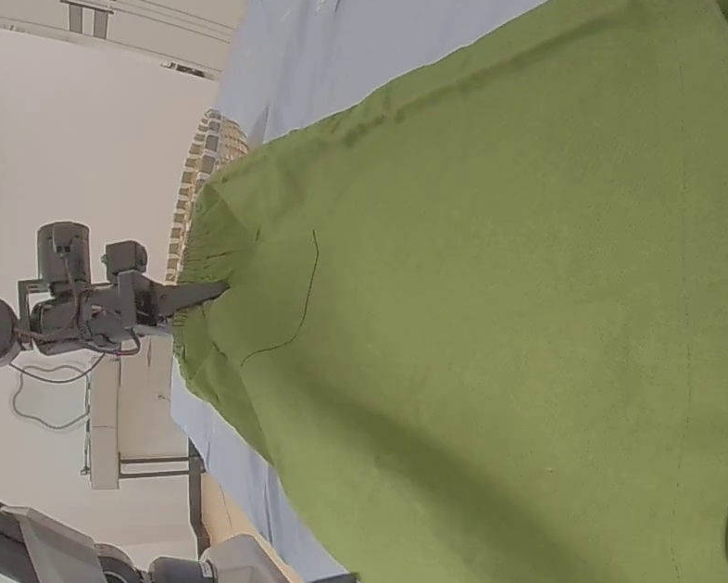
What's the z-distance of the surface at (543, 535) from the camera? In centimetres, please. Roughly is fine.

The surface at (543, 535) sits about 15 cm away.

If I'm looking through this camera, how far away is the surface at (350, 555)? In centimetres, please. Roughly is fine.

Approximately 23 cm.

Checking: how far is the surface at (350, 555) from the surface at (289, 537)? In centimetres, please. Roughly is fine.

Roughly 20 cm in a straight line.

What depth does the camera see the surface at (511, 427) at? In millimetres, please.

Estimated at 175 mm.

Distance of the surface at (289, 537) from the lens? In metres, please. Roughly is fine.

Approximately 0.40 m.

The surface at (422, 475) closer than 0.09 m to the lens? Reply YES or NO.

NO

